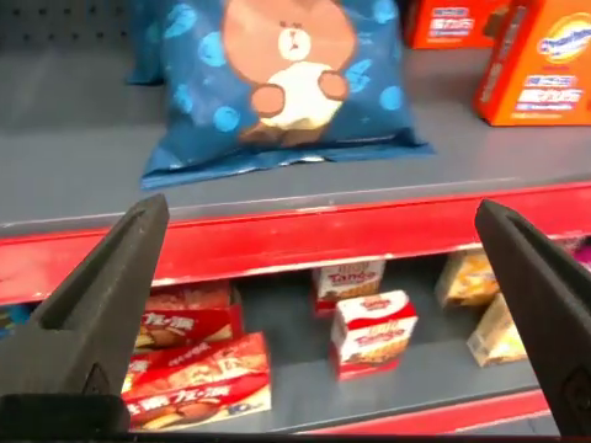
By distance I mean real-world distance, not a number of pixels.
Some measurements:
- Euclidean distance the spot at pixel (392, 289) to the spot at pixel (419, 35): 42.5 centimetres
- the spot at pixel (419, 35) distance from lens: 47.0 centimetres
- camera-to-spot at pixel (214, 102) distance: 25.2 centimetres
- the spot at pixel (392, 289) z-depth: 72.0 centimetres
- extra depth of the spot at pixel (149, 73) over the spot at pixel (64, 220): 12.6 centimetres
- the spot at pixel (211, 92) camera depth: 25.1 centimetres
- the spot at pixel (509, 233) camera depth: 10.7 centimetres
